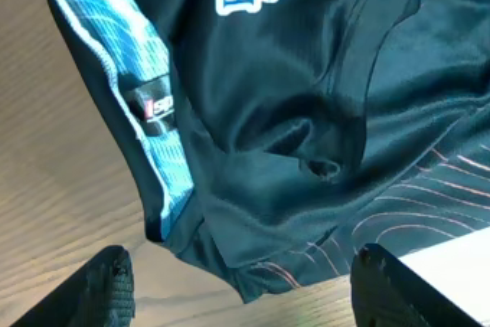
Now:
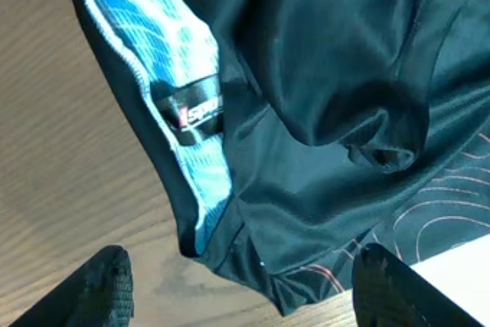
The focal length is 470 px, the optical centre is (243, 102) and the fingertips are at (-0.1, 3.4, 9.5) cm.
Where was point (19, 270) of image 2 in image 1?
[50, 233]
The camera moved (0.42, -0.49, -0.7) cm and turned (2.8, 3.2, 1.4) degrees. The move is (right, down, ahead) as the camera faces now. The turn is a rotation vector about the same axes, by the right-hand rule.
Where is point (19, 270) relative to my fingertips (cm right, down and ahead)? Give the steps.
Match in image 1: (50, 233)
Lens distortion: small
With the camera's turn undone = (50, 233) rotated by (-2.8, -3.2, -1.4) degrees = (19, 267)
Shift in y = 267 - 270 = -3 px, too small to triangulate
Depth by eye ≈ 29.5 cm
Right of the camera ≈ -14.2 cm
Down from the camera ≈ 10.6 cm
From the fingertips = (right, down, depth) - fingertips = (-14.2, 10.6, 29.5) - (-0.1, 3.4, 9.5) = (-14.1, 7.2, 20.0) cm
Between the fingers? no
